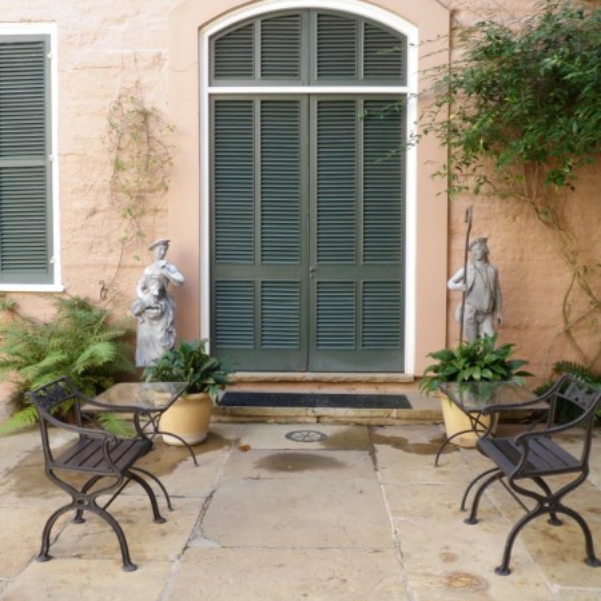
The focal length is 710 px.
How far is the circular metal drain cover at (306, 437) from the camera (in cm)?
581.6
